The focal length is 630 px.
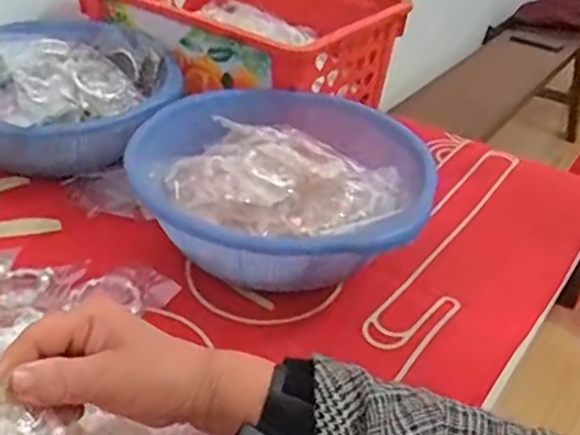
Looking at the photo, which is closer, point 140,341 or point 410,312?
point 140,341

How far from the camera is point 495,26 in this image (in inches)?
81.84

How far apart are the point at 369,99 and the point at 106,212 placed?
0.377 metres

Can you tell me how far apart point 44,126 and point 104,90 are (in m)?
0.090

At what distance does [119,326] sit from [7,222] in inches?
11.97

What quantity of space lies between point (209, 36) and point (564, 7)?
1577mm

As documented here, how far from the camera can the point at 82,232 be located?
0.582m

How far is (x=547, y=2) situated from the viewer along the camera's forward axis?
1.935 metres

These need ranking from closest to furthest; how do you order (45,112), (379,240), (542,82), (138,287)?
(379,240), (138,287), (45,112), (542,82)

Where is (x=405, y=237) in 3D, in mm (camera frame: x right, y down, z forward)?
(82, 14, 458)

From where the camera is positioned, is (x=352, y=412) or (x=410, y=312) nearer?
(x=352, y=412)

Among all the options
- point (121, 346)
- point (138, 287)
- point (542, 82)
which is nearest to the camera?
point (121, 346)

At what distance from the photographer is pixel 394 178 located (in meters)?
0.550

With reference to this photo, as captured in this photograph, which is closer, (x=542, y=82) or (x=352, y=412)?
(x=352, y=412)

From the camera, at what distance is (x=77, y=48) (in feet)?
2.217

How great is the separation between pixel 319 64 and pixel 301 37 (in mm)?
151

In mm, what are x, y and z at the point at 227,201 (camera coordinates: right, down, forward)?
(-51, -13, 510)

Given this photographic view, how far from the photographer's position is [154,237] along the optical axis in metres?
0.562

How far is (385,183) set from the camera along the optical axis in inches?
21.31

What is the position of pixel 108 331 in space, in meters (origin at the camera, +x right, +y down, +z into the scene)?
(-0.100, 0.062, 0.339)

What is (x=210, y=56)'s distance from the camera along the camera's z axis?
699 mm

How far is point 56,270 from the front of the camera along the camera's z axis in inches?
20.73

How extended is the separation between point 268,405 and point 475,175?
46.1 centimetres
